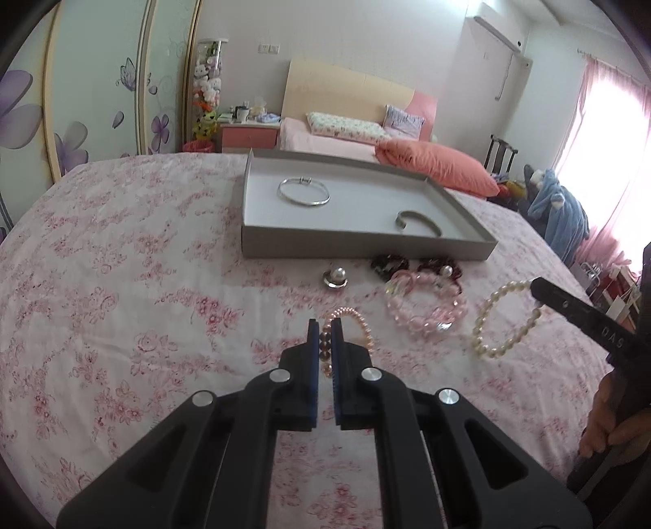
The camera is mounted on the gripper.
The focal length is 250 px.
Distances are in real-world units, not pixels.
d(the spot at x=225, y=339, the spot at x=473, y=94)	3158 mm.
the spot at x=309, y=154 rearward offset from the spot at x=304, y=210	68 mm.
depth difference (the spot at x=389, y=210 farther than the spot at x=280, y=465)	239 mm.
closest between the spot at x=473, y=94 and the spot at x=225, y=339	The spot at x=225, y=339.
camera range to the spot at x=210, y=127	1643 mm.
